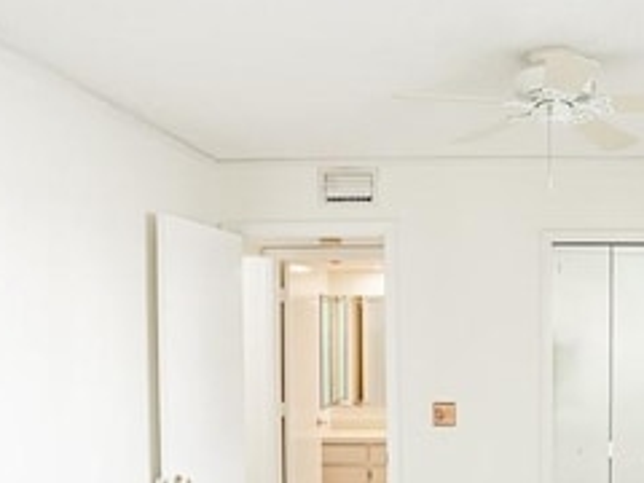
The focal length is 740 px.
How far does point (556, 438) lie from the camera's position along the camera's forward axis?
3653mm

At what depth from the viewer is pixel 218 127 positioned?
145 inches

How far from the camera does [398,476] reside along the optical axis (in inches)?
151

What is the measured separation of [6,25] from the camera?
2660 millimetres

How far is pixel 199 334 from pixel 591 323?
194 centimetres

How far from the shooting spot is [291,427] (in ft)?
16.9

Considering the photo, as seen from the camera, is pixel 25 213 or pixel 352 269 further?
pixel 352 269

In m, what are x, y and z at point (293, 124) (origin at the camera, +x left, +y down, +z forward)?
(0.08, -0.50, 3.55)

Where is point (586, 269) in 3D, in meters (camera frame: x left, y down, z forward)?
(-1.39, 0.14, 3.73)

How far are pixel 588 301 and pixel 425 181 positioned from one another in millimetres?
1074

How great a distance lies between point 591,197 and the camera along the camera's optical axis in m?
3.74

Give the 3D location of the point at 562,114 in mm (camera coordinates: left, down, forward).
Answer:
(-818, -434, 2479)

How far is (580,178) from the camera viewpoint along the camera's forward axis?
148 inches

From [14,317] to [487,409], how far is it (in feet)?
7.08

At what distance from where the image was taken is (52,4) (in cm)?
246

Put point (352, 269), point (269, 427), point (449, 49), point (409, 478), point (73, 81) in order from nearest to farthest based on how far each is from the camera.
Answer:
1. point (449, 49)
2. point (73, 81)
3. point (409, 478)
4. point (269, 427)
5. point (352, 269)

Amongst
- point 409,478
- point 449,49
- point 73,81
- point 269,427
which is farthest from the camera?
point 269,427

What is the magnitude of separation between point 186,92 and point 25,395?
1.25m

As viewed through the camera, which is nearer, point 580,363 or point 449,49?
point 449,49

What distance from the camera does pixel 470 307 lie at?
385 cm

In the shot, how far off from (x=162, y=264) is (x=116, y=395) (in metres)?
0.59

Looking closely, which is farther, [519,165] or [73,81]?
[519,165]

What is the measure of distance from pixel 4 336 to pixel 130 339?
73 cm
